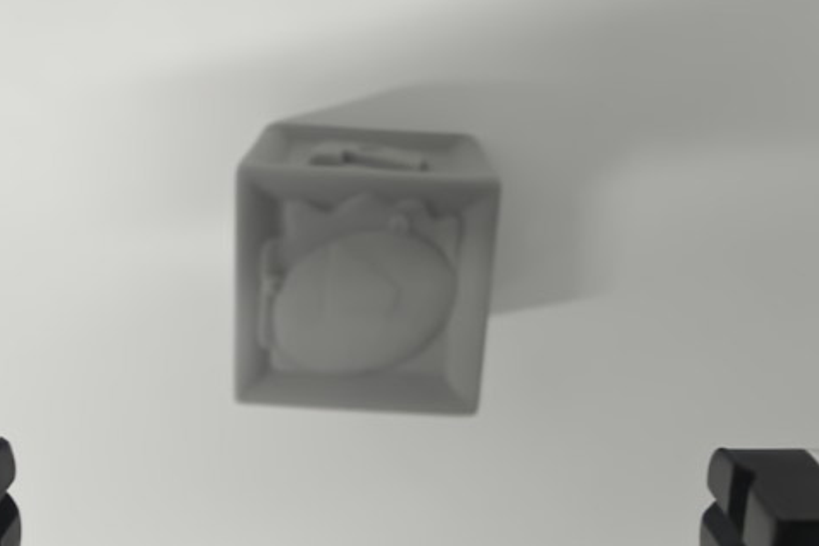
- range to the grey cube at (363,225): 17.8 cm
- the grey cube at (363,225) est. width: 5.2 cm
